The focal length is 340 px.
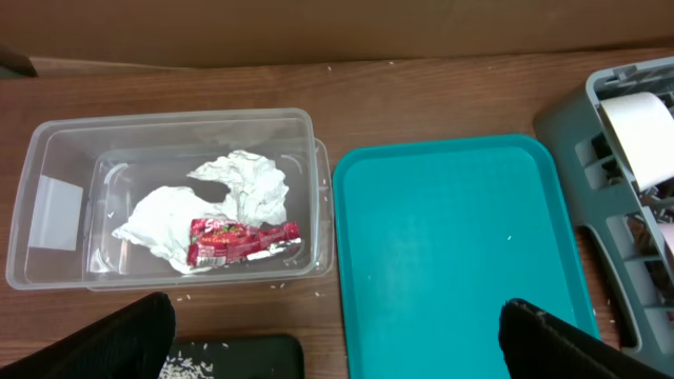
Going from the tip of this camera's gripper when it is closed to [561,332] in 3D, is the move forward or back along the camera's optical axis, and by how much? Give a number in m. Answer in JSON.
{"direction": "back", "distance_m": 0.023}

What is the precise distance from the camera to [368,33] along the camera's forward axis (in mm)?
467

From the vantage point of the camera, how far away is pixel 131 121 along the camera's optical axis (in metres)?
0.391

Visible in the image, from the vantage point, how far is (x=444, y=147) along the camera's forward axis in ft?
1.566

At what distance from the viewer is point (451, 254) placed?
446mm

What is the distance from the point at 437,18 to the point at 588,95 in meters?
0.205

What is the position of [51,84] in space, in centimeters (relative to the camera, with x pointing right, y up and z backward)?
(-43.6, 16.0, -51.2)

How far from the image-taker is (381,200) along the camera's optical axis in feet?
1.524

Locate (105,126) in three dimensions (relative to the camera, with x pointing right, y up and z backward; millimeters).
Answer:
(-267, 73, -388)

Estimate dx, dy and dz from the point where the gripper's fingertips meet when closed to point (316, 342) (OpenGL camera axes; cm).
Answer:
(-2.7, -15.5, -32.7)

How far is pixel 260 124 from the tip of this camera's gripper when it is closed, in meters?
0.341

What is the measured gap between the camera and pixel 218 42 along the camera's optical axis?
0.473m

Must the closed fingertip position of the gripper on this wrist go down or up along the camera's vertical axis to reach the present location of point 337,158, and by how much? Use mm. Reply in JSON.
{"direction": "up", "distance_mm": 79}

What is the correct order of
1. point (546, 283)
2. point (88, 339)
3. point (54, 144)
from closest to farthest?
point (88, 339) < point (54, 144) < point (546, 283)

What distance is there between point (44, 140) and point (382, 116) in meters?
0.420

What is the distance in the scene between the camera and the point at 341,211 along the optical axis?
17.95 inches

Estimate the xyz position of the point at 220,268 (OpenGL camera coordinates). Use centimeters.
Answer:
(-15.1, -10.0, -43.4)

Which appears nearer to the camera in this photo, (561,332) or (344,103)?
(561,332)

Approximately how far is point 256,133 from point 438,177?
251mm

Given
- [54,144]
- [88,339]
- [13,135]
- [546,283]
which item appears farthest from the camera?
[13,135]

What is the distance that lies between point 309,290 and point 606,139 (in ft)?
1.293

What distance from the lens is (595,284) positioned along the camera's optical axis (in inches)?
17.25

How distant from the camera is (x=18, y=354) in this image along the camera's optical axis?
1.372ft

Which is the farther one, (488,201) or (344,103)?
(344,103)

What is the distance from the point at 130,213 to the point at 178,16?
263 millimetres

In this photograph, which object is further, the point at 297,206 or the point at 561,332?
the point at 297,206

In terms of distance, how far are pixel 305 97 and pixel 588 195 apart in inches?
15.70
